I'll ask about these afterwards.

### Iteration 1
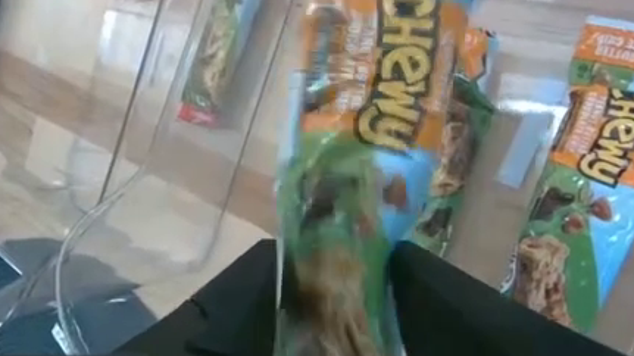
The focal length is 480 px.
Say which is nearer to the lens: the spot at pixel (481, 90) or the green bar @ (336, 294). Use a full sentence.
The spot at pixel (481, 90) and the green bar @ (336, 294) differ in depth, and the closer of them is the green bar @ (336, 294).
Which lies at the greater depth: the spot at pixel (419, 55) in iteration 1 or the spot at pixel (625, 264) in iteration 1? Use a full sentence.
Seen from the camera, of the spot at pixel (419, 55) in iteration 1 and the spot at pixel (625, 264) in iteration 1 the further one is the spot at pixel (625, 264) in iteration 1.
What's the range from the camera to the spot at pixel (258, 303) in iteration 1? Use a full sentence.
Relative to the camera, the spot at pixel (258, 303) in iteration 1 sits at a depth of 7.5 cm.

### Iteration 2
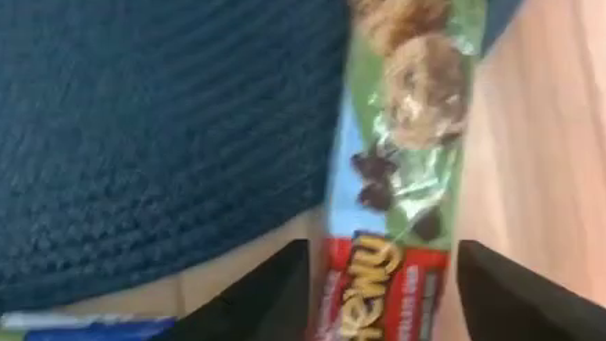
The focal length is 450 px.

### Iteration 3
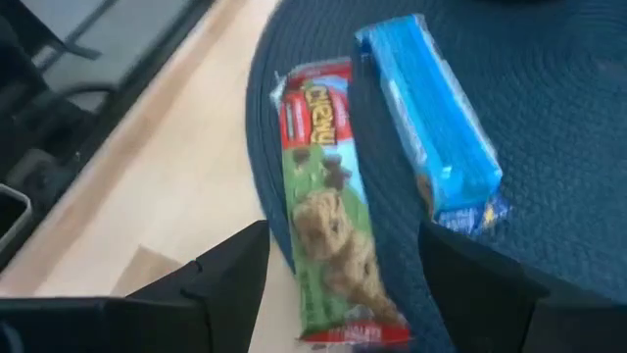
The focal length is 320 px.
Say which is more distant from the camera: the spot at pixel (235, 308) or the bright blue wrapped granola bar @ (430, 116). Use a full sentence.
Between the bright blue wrapped granola bar @ (430, 116) and the spot at pixel (235, 308), the one that lies farther from the camera is the bright blue wrapped granola bar @ (430, 116).
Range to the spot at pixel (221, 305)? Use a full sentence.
From the viewpoint of this photo, the spot at pixel (221, 305) is 6.6 cm away.
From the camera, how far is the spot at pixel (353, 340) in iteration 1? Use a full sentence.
The camera sees the spot at pixel (353, 340) in iteration 1 at a depth of 9.5 cm.
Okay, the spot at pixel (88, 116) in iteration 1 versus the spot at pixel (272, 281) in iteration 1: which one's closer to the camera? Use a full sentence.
Of the spot at pixel (88, 116) in iteration 1 and the spot at pixel (272, 281) in iteration 1, nearest the camera position is the spot at pixel (272, 281) in iteration 1.
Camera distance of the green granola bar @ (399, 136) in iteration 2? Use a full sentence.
The depth of the green granola bar @ (399, 136) in iteration 2 is 10.0 cm.
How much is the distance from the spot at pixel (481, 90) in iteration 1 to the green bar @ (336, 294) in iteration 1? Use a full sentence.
The green bar @ (336, 294) in iteration 1 lies at a distance from the spot at pixel (481, 90) in iteration 1 of about 13.0 cm.
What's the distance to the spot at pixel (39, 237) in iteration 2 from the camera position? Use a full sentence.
The spot at pixel (39, 237) in iteration 2 lies at roughly 11.2 cm from the camera.
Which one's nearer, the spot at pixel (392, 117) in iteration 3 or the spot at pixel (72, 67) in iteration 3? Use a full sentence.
Of the spot at pixel (72, 67) in iteration 3 and the spot at pixel (392, 117) in iteration 3, the one nearer the lens is the spot at pixel (392, 117) in iteration 3.
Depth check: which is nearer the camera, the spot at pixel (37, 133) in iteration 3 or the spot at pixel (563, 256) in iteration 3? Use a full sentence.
Comparing how far the spot at pixel (37, 133) in iteration 3 and the spot at pixel (563, 256) in iteration 3 are from the camera, the nearer is the spot at pixel (563, 256) in iteration 3.
